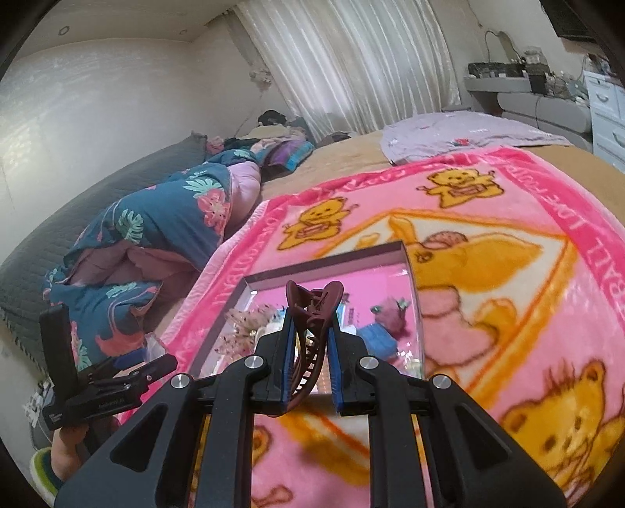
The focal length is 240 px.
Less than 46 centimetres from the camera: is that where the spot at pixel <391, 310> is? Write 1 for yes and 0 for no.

1

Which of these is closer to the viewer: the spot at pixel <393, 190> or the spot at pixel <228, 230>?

The spot at pixel <393, 190>

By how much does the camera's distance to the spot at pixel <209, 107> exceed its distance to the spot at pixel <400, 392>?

214.0 centimetres

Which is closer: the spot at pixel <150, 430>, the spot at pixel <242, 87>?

The spot at pixel <150, 430>

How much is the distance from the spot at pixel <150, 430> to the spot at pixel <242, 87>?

313.9 centimetres

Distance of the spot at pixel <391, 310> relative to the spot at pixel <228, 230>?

65.1 centimetres

